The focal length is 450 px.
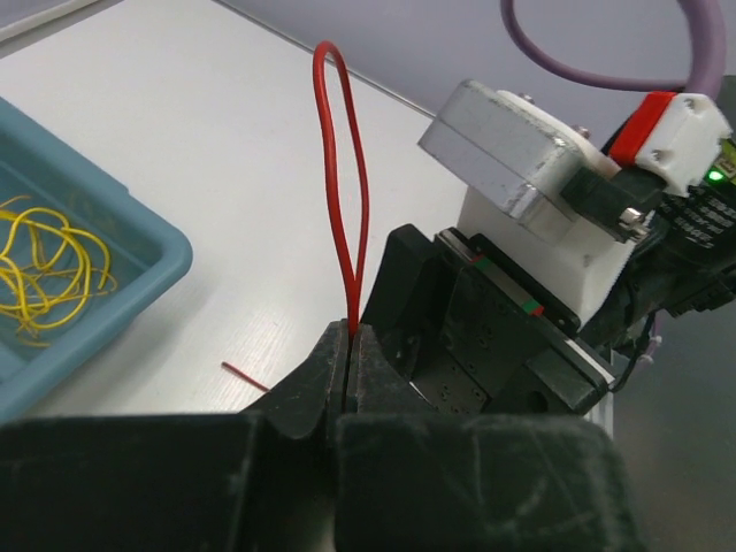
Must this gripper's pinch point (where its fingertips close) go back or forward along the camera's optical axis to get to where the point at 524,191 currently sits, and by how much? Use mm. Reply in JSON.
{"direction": "back", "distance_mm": 37}

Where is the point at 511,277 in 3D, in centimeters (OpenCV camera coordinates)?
(5.0, -0.2, 16.1)

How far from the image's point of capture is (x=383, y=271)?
18.1 cm

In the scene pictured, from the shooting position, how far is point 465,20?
2.144 feet

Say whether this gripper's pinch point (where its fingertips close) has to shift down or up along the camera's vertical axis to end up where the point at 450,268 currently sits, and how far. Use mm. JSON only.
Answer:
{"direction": "up", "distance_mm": 21}

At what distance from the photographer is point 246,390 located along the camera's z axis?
15.24 inches

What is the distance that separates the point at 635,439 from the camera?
49.8 cm

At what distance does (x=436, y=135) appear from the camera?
5.15 inches

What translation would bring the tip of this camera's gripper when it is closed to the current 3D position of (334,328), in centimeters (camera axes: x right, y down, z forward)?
(-0.5, -0.2, -1.2)

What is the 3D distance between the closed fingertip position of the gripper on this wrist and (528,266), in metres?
0.066

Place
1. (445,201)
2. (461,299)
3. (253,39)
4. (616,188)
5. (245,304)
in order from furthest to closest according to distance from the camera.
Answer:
(253,39) → (445,201) → (245,304) → (461,299) → (616,188)

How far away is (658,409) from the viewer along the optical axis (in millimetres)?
533

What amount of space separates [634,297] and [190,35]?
2.205 feet

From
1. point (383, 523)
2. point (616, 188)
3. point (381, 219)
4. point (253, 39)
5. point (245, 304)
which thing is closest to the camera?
point (383, 523)

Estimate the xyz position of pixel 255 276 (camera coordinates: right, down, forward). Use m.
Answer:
(-0.116, -0.006, 0.452)

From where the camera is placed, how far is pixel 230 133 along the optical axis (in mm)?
549

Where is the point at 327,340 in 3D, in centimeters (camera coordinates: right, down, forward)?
(-1.2, 1.6, 12.5)

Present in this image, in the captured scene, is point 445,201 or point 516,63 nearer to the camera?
point 445,201

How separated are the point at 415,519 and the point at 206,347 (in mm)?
397

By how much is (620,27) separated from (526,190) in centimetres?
65.2

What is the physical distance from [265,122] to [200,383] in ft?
1.167

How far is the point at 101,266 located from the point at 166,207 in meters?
0.108

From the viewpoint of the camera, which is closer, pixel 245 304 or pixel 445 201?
pixel 245 304

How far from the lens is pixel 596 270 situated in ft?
0.458

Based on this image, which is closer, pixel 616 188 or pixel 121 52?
pixel 616 188

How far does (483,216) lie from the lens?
168 millimetres

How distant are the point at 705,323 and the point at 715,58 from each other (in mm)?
668
